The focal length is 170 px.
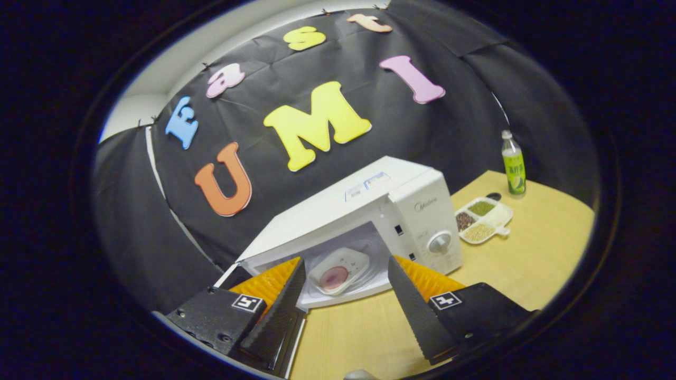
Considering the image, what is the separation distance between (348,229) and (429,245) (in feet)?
0.450

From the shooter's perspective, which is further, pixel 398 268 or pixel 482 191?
pixel 482 191

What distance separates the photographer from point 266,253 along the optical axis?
0.284m

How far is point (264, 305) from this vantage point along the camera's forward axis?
66 mm

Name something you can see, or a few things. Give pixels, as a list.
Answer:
- green bottle (513, 165)

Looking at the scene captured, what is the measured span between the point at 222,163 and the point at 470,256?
935 mm

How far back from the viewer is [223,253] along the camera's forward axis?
2.289 feet

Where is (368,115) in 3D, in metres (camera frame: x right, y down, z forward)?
(0.107, -0.338, 0.570)

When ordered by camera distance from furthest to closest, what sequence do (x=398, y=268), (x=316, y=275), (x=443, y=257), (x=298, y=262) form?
(x=316, y=275) → (x=443, y=257) → (x=298, y=262) → (x=398, y=268)

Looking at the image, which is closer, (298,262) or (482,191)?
(298,262)

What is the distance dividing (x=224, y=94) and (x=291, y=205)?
71.3 centimetres

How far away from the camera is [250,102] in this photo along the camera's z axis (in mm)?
554

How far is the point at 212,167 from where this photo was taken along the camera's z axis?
0.583 metres

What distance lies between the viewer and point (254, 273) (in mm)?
290

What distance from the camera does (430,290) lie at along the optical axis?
3.17 inches

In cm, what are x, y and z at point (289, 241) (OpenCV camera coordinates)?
(-9.0, 9.4, 27.4)

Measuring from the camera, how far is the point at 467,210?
407 mm

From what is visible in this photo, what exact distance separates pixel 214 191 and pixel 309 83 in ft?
2.217
